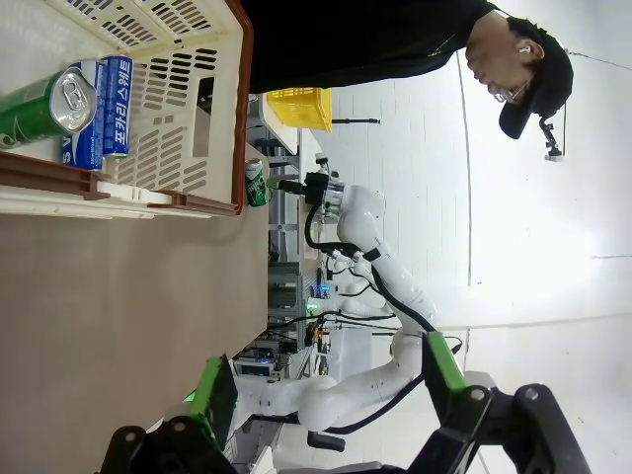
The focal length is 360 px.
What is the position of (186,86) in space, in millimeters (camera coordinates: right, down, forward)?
(-167, -200, 409)

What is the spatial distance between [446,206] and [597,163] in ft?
7.796

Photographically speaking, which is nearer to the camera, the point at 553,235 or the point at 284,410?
the point at 284,410

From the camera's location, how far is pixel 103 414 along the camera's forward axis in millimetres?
399

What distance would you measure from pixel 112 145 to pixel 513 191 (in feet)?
15.447

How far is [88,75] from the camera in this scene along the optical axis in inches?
12.16

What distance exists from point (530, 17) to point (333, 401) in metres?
5.429

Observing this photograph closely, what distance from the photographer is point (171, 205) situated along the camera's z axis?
265 mm

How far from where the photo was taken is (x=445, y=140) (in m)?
4.319

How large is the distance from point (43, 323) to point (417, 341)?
89.7 cm

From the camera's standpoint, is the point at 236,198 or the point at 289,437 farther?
the point at 289,437

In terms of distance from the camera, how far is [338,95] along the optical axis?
4.609 metres

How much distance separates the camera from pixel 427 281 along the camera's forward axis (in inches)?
173.48

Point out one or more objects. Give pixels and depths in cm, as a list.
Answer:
- blue can (110, 110): 36.0 cm
- basket (240, 118): 39.8 cm
- green can (39, 103): 19.5 cm

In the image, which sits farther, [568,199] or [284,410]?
[568,199]

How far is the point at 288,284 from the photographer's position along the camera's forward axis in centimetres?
326.0

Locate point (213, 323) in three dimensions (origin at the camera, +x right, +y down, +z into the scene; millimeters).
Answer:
(-236, 185, 788)

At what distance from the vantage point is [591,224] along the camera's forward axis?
383.6cm
